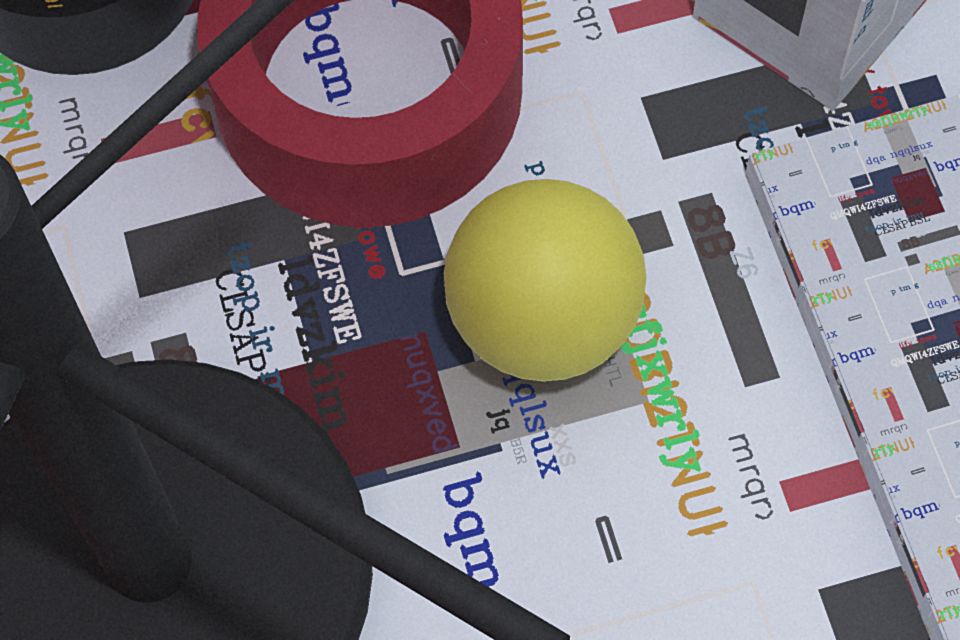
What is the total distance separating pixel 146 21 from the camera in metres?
0.77

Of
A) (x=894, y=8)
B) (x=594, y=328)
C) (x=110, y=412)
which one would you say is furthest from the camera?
(x=894, y=8)

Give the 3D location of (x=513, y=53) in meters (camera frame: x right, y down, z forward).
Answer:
(0.011, -0.090, 0.725)

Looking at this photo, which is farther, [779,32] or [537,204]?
[779,32]

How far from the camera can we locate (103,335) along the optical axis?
0.74 metres

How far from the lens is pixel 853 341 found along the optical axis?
28.19 inches

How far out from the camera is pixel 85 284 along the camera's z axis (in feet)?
2.45

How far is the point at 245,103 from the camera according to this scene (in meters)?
0.72

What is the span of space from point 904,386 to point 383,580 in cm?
18.3

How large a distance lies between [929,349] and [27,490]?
0.989 feet

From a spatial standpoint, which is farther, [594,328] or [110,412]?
[594,328]

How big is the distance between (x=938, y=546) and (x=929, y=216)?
0.12m

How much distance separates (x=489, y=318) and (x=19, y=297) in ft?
0.77

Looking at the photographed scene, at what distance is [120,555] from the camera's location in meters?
0.64

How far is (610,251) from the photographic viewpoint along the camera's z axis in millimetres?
683

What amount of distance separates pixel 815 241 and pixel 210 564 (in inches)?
9.07

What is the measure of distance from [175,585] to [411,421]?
0.10 meters

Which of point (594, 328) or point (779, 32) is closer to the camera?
point (594, 328)

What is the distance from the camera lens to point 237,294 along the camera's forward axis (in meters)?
0.74

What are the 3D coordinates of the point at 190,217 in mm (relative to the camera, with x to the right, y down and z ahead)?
(-102, -36, 756)

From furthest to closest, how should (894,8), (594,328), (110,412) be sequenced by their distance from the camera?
1. (894,8)
2. (594,328)
3. (110,412)

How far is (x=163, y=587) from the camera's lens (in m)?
0.68

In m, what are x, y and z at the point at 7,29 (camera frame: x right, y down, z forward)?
(-0.167, -0.103, 0.758)
